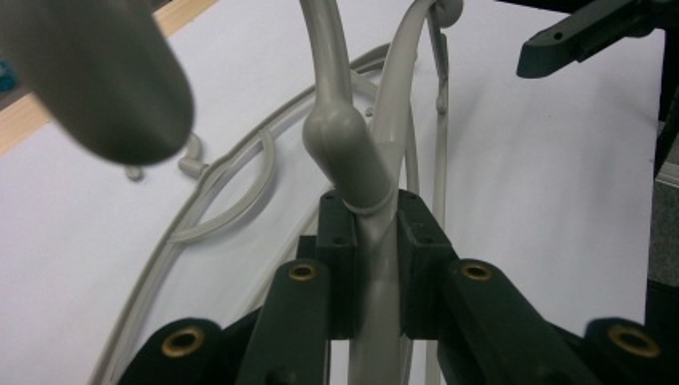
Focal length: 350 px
farther from lens, the grey bar seen at [377, 271] or the surface at [545, 247] = The surface at [545, 247].
depth at the surface at [181, 284] = 24cm.
depth reading for the surface at [577, 231] = 25cm.
the surface at [176, 307] depth estimate = 23cm.
the surface at [261, 324] camera range = 6cm.
the surface at [516, 281] distance from viewpoint = 23cm.
range the grey bar seen at [377, 271] to the surface at [609, 125] = 33cm.
the surface at [609, 125] camera depth = 31cm.
